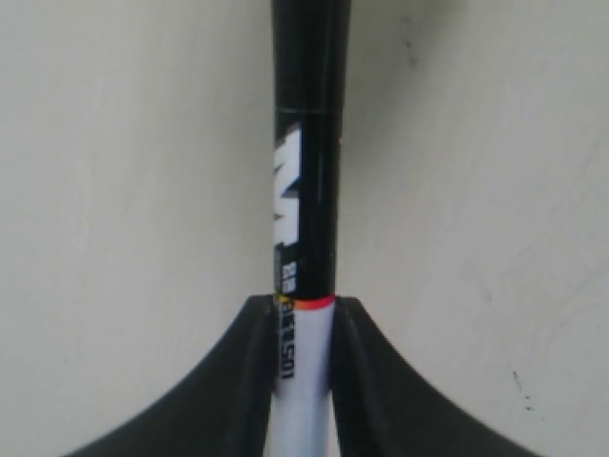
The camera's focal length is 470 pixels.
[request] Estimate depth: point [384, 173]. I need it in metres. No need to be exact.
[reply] 0.14 metres
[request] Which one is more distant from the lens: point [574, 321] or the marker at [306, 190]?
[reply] Point [574, 321]
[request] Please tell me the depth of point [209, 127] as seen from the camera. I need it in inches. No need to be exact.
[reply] 6 inches
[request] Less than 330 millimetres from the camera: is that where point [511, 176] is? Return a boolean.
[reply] True
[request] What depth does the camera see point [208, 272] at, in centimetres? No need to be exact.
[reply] 16 centimetres
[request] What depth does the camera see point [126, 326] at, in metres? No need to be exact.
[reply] 0.18 metres
